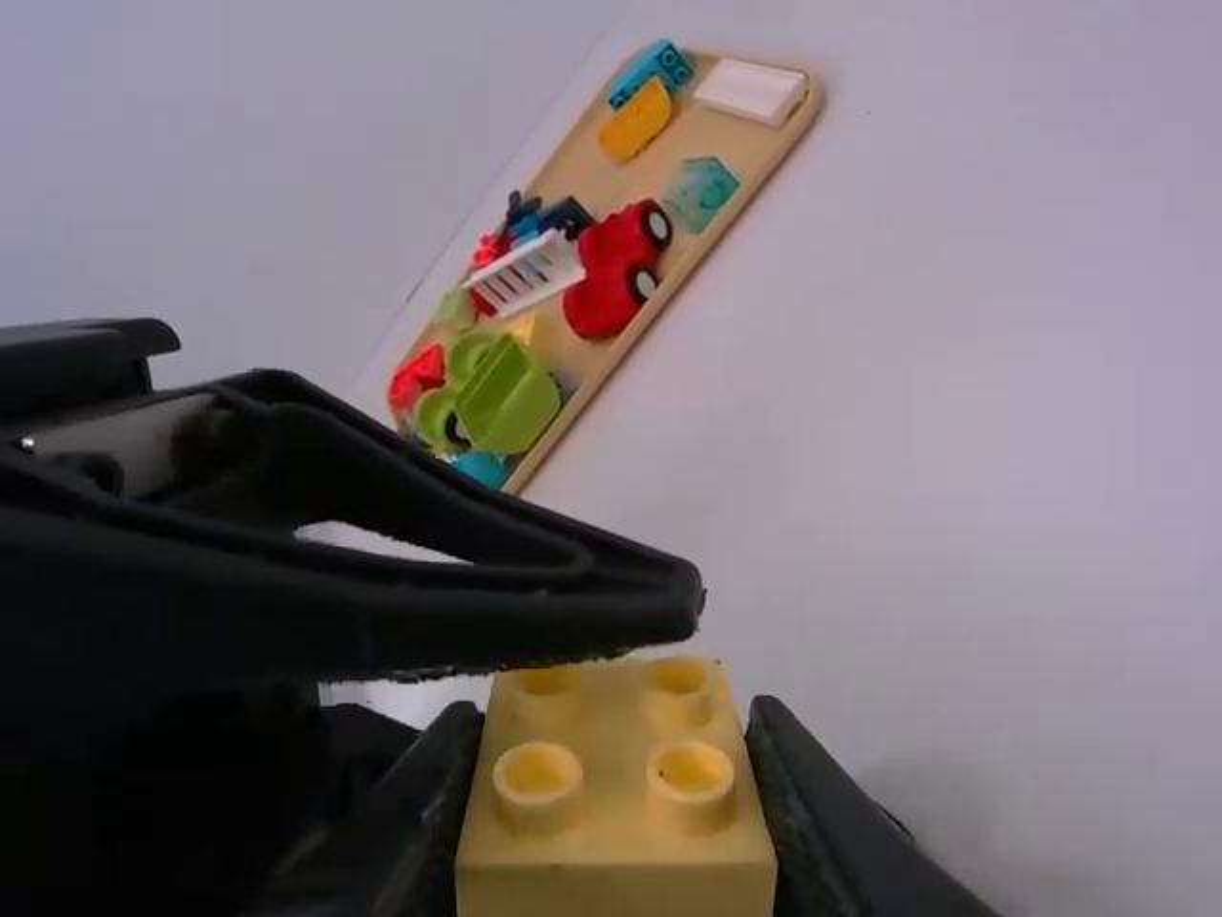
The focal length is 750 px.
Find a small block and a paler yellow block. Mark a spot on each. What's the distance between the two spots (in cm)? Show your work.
Small block: at (749, 90), depth ≈ 47.4 cm
Paler yellow block: at (613, 807), depth ≈ 7.7 cm
Difference in the image plane ≈ 28.8 cm
Depth difference = 47.4 − 7.7 = 39.7 cm
Distance = √(difference in the image plane² + depth difference²) = √(28.8² + 39.7²) = 49.0 cm
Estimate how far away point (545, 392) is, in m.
0.462
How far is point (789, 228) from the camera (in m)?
0.415
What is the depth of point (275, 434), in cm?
10.8
